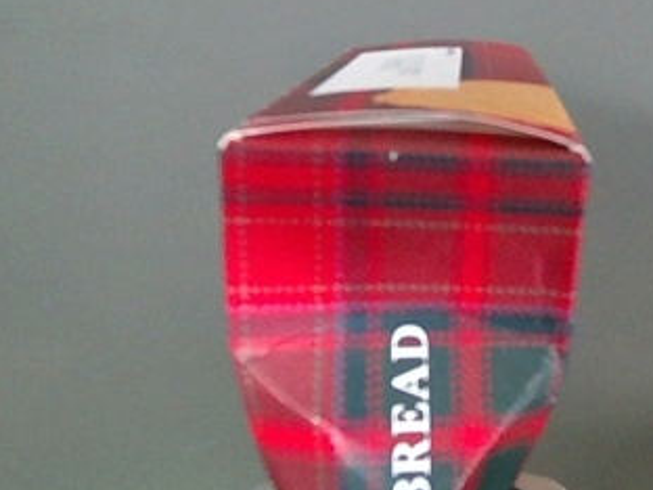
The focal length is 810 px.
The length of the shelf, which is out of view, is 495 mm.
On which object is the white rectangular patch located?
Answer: The white rectangular patch is on the upper face of the red plaid box.
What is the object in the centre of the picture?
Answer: It is a box with a red tartan pattern.
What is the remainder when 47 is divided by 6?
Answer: The remainder is 5.
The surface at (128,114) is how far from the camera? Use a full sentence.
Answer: From the lens, the surface at (128,114) is about 0.534 meters away.
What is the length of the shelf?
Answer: 495 mm
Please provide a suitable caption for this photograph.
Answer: A tartan-patterned box with white lettering is seen against a plain grey background.
